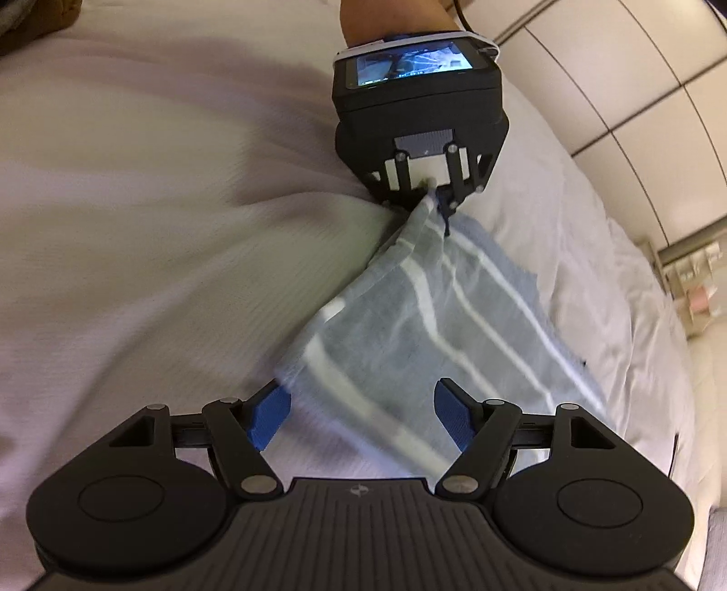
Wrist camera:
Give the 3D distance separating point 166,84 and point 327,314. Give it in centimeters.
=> 22.5 centimeters.
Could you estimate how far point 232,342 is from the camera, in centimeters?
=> 16.2 centimeters.
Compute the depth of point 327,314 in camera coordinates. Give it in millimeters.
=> 193 millimeters.
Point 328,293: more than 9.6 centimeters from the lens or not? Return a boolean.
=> True
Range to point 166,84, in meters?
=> 0.194 meters.
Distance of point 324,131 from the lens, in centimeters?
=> 26.6 centimeters.
